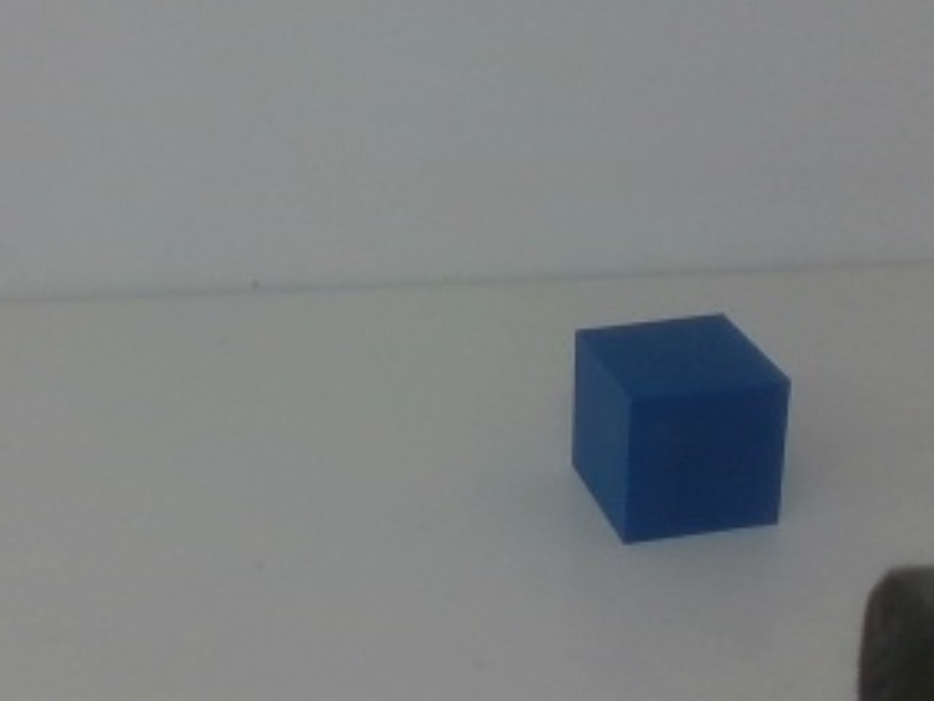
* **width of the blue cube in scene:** 2.6 inches.
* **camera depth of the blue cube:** 17.6 inches.
